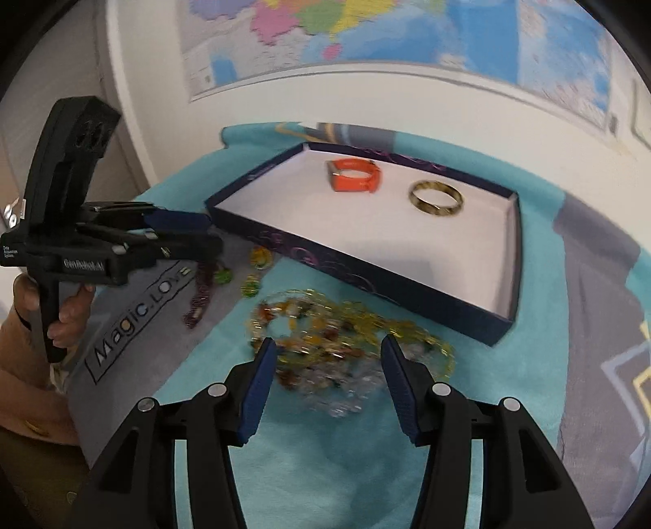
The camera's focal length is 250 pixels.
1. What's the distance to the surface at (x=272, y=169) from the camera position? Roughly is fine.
301 mm
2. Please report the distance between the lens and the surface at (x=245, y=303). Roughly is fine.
183 mm
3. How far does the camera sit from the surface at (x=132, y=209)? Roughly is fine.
151 mm
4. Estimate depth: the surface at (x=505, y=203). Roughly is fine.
219 mm
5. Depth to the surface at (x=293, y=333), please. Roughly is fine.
158 mm
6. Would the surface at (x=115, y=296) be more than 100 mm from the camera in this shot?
Yep
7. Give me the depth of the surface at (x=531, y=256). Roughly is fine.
182 mm
